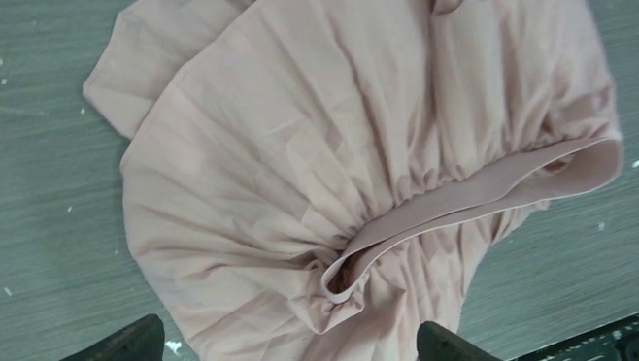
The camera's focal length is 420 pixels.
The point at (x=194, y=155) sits 31.5 cm from the camera.
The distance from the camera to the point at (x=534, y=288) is 42.3 cm.
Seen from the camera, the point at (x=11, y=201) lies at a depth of 28.1 cm.
